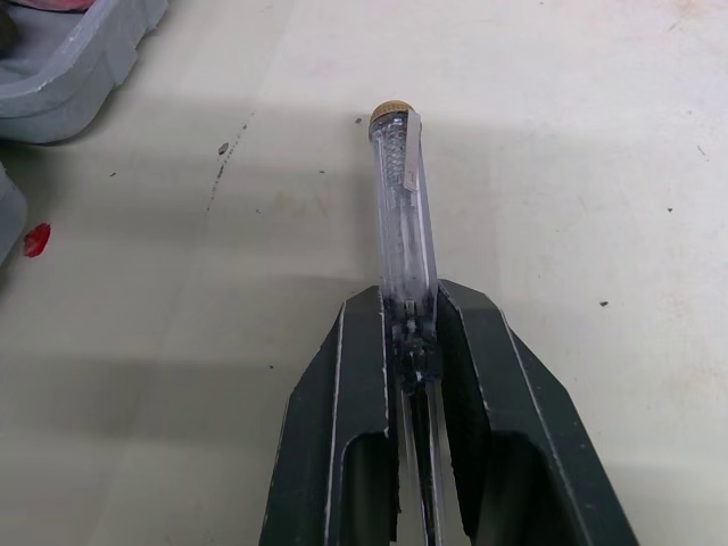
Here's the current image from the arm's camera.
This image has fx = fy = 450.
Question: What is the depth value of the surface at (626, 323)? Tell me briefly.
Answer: Maybe 0.105 m.

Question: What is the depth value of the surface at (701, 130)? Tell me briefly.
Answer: Maybe 0.133 m.

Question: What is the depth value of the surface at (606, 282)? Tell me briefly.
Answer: Maybe 0.110 m.

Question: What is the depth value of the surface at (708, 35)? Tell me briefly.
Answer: Maybe 0.154 m.

